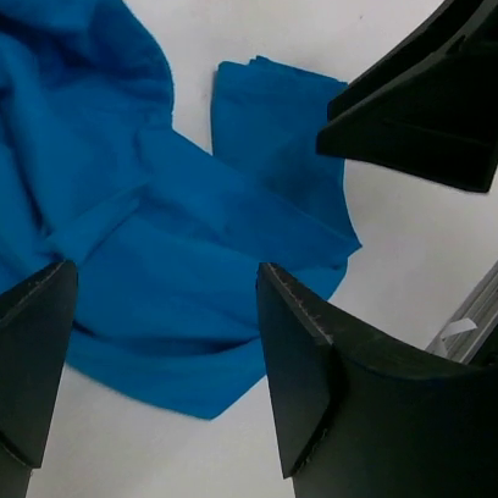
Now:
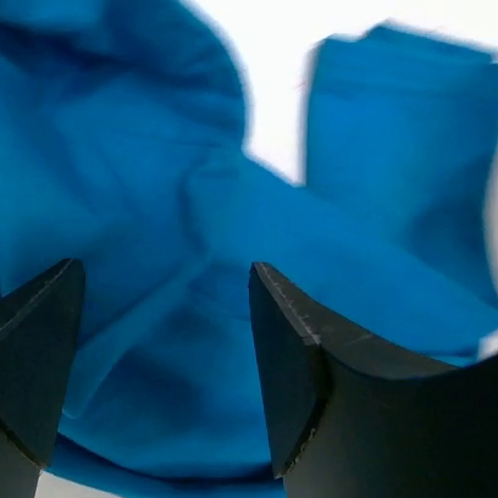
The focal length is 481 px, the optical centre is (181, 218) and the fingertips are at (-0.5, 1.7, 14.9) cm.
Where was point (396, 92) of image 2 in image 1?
[272, 98]
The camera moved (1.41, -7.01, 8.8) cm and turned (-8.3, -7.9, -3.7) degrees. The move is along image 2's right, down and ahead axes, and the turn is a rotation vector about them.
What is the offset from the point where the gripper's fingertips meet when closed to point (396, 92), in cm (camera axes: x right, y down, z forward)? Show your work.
Match in image 1: (272, 98)
Lens distortion: small
With the camera's turn undone = (272, 98) rotated by (8.3, 7.9, 3.7) degrees = (360, 23)
Parallax in y = 23 - 92 = -69 px
Pixels from centre = 23 - 218 = -195 px
Depth = (focal length * move down - pixels from centre * move ahead) / parallax = (481 * (-7.01) - (-195) * 8.8) / (-69) = (-3371.81 - (-1716)) / (-69) = -1655.81 / (-69) = 24.0 cm
Right of the camera = (x - centre x) * depth / focal length = (396 - 181) * 24.0 / 481 = 10.7 cm
Down from the camera = (y - centre y) * depth / focal length = (92 - 218) * 24.0 / 481 = -6.3 cm
From the fingertips = (right, down, depth) - fingertips = (10.7, -6.3, 24.0) - (-0.5, 1.7, 14.9) = (11.2, -8.0, 9.1) cm
Between the fingers? no
